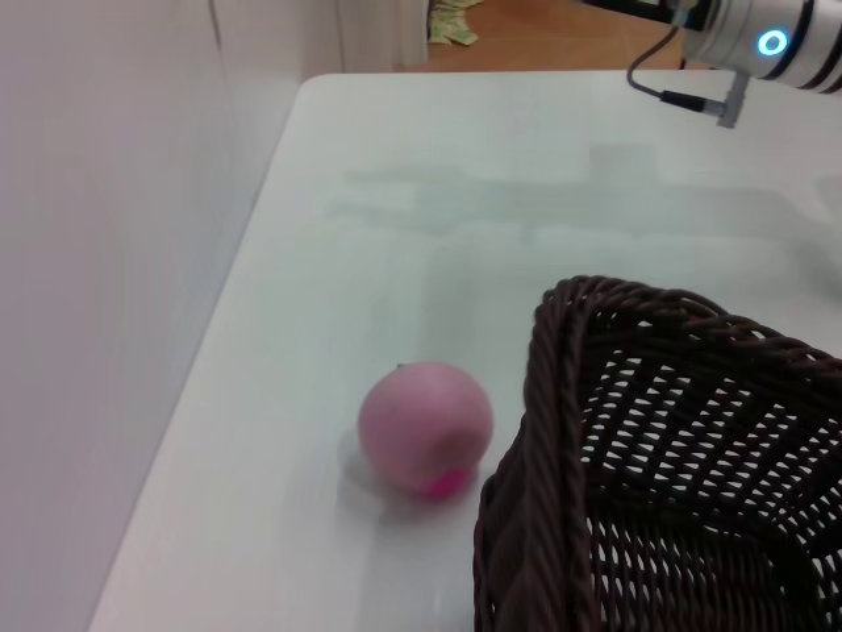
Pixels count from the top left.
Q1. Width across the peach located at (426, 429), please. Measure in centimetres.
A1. I'd estimate 6.2cm.

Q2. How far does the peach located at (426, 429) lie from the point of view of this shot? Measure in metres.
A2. About 0.364m from the camera.

